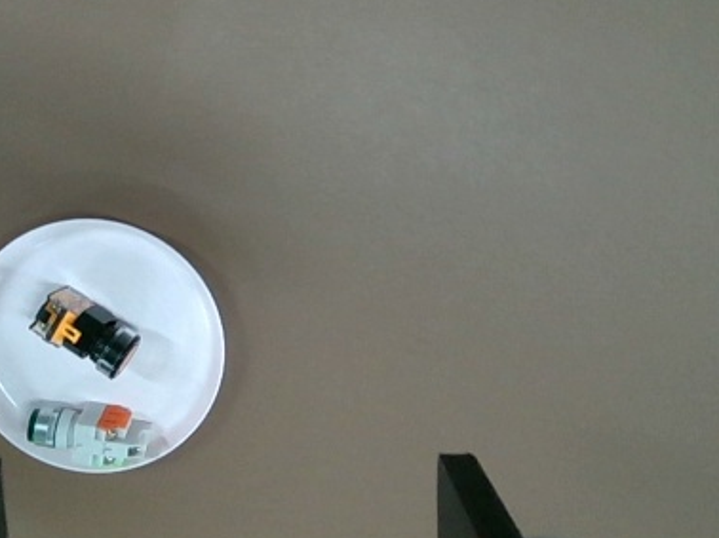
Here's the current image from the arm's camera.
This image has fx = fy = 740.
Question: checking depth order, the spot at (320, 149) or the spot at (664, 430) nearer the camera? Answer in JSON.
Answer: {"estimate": "spot at (320, 149)"}

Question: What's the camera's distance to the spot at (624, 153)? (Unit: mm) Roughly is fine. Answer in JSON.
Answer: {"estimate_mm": 530}

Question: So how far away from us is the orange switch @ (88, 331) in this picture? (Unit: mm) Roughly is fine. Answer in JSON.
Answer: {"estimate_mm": 478}

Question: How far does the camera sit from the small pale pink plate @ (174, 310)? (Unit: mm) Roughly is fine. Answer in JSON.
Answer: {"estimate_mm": 510}

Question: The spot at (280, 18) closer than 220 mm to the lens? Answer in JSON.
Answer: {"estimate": false}

